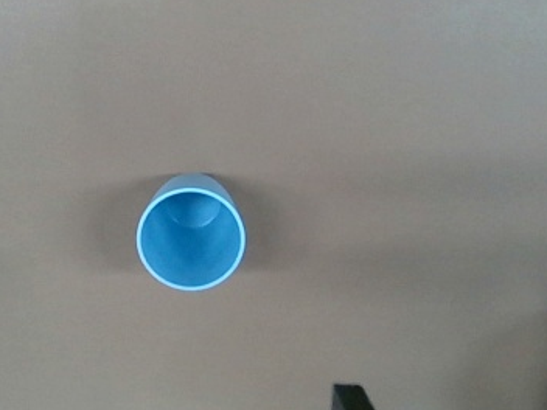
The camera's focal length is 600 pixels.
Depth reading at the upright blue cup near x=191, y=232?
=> 52.7 centimetres
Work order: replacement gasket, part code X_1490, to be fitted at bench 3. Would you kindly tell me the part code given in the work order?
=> The part code given in the work order is X_1490.
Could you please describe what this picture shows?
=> The picture looks down on an empty blue cup standing on a plain greyish-brown surface, with a small dark object at the bottom edge.
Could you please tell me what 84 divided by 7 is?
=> 84 divided by 7 is 12.
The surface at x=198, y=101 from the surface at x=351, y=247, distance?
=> 19.3 centimetres
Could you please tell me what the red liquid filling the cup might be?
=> There is no red liquid, as the cup appears to be empty.
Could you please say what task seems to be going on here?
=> A gripper may be getting ready to pick up the lone item on the surface, though the photo alone doesn't make this certain.
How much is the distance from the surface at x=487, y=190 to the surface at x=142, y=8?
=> 34.1 centimetres
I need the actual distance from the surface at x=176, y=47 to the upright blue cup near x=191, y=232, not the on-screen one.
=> 16.0 centimetres
